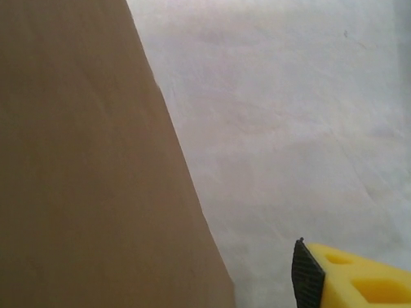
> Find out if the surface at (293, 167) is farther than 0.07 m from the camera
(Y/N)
Y
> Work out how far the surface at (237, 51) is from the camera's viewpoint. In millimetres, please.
The distance between the lens and the surface at (237, 51) is 204 mm.
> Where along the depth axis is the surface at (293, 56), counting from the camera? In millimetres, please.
The surface at (293, 56) lies at roughly 193 mm from the camera.
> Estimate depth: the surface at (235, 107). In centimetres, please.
The camera sees the surface at (235, 107) at a depth of 19 cm.
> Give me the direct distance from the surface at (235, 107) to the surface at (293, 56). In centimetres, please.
The straight-line distance between the surface at (235, 107) and the surface at (293, 56) is 5 cm.
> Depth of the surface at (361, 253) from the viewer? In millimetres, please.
The camera sees the surface at (361, 253) at a depth of 140 mm.
